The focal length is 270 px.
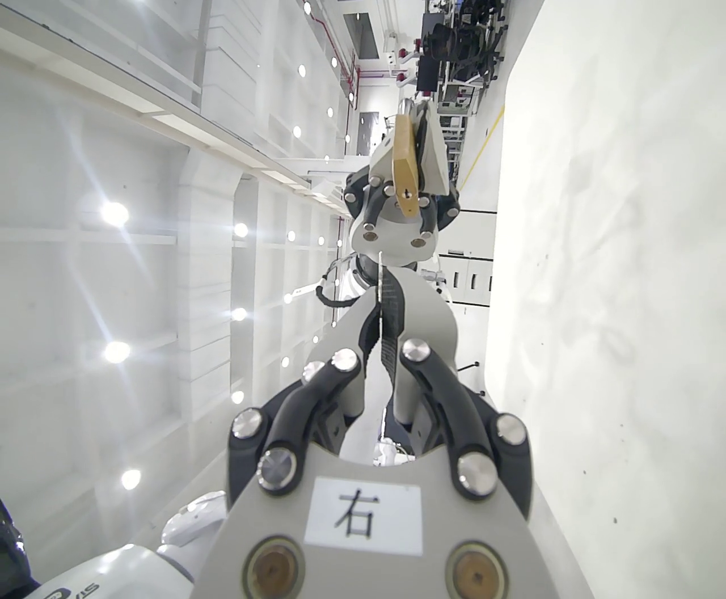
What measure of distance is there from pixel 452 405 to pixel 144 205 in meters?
3.840

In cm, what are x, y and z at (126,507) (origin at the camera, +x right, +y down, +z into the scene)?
(-281.9, 252.8, 274.6)

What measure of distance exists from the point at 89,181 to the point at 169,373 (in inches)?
89.15

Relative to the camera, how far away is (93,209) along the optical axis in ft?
7.875

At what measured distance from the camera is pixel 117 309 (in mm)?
2666

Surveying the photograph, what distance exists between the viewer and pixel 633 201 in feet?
0.562

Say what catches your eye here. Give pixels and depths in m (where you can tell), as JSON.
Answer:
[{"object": "key", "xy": [380, 283]}, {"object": "dark keyhole", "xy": [406, 194], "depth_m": 0.155}, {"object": "padlock", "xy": [406, 169], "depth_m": 0.140}]

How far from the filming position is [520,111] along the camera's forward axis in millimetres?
408

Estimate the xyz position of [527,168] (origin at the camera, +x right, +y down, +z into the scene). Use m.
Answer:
(0.208, -0.157, 0.365)

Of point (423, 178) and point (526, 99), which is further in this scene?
point (526, 99)

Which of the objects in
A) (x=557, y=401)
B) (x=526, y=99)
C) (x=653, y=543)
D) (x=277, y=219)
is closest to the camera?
(x=653, y=543)

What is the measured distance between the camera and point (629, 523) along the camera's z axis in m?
0.150

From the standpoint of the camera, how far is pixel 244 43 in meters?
3.475

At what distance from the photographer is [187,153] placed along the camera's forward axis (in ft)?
10.502

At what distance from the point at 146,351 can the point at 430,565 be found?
3979mm

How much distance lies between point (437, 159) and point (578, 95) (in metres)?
0.211

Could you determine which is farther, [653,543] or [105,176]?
[105,176]

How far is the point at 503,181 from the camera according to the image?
18.70 inches
